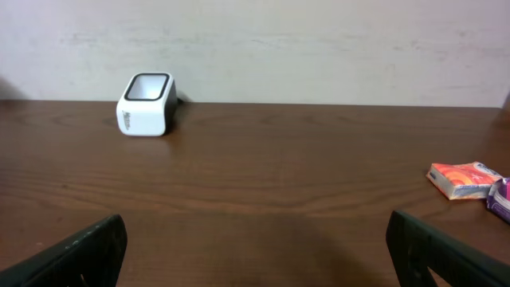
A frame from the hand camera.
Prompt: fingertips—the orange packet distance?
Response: 36.5 centimeters

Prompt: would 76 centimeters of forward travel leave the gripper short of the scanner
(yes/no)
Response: no

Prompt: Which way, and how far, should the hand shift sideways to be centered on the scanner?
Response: left by 18.5 centimeters

